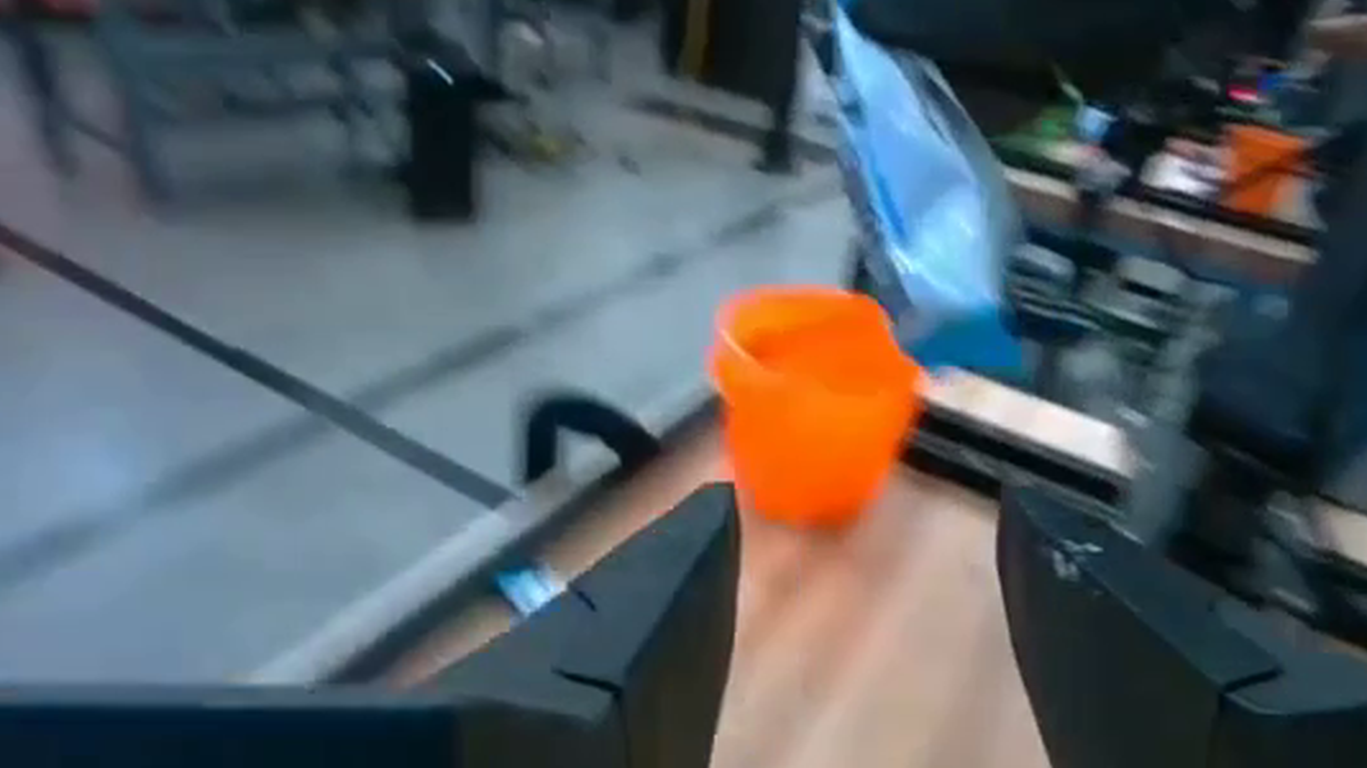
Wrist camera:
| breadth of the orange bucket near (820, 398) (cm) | 12.4 |
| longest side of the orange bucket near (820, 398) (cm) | 17.5 |
